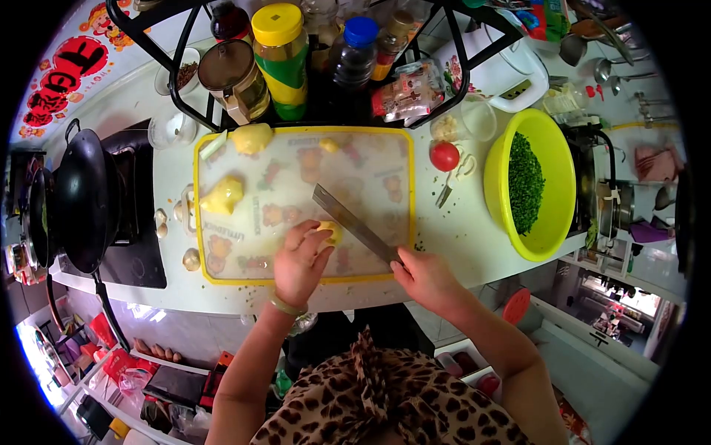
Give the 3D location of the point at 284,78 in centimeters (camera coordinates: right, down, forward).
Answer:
(-7.7, -17.9, 23.7)

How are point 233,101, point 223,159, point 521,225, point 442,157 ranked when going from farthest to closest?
point 521,225
point 442,157
point 223,159
point 233,101

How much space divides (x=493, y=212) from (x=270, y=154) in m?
0.514

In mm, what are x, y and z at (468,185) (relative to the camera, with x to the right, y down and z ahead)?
(279, -81, 460)

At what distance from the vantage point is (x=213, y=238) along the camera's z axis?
389mm

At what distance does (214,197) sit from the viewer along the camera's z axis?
343 mm

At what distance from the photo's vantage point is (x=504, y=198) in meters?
0.348

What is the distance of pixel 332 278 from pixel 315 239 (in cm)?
12.9

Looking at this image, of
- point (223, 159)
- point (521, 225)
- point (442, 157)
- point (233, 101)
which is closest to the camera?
point (233, 101)

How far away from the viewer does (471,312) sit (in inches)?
10.80

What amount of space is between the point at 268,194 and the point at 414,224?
0.289 meters

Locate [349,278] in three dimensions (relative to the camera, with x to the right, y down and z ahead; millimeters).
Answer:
(6, 112, 435)

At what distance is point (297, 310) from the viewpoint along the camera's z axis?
33.6 cm

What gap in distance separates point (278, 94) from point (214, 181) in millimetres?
208

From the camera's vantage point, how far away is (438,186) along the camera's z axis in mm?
458

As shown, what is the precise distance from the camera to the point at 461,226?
477mm

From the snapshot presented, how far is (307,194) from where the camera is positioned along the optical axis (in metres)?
0.409

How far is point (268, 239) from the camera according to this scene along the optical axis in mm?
410

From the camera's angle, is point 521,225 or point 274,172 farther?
point 521,225

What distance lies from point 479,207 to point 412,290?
1.011 ft

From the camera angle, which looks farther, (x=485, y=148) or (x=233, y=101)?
(x=485, y=148)

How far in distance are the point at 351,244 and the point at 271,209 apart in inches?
6.47
